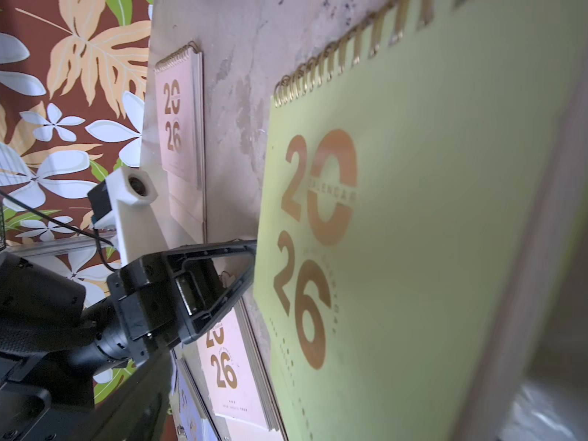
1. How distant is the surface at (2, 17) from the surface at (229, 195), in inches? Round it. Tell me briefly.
Just about 17 in.
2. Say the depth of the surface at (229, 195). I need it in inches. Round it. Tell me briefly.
Close to 10 in.
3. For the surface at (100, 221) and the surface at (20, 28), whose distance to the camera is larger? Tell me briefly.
The surface at (20, 28), it's more distant.
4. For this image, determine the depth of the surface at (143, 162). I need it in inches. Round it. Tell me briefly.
The depth is 23 in.
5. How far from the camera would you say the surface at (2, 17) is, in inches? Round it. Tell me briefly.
That's 13 in.
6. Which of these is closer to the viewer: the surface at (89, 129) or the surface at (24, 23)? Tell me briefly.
The surface at (24, 23), I think.
